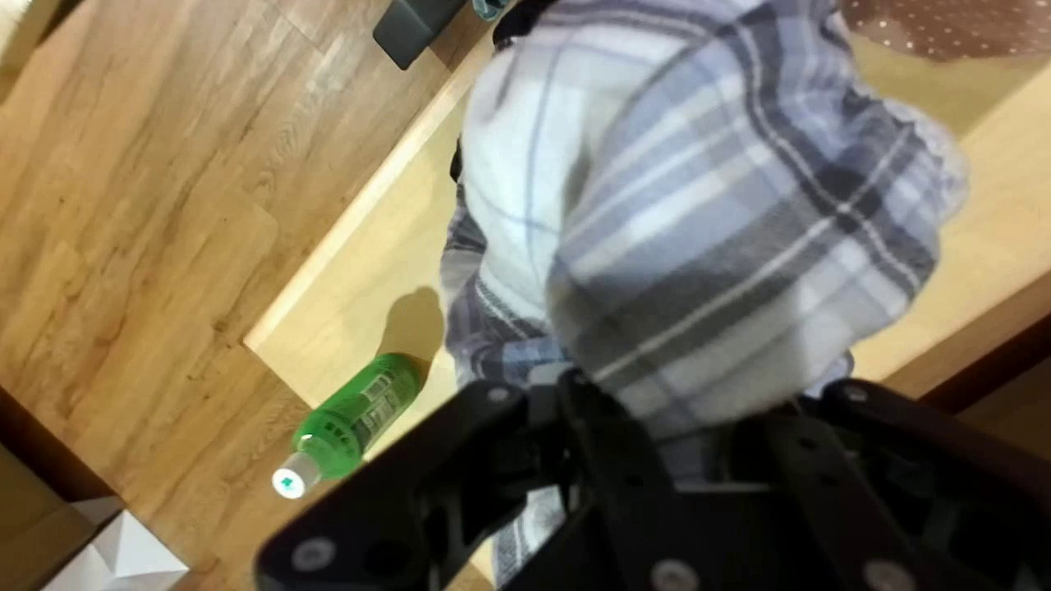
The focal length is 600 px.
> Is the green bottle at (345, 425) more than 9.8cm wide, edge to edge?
no
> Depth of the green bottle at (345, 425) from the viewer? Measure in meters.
0.556
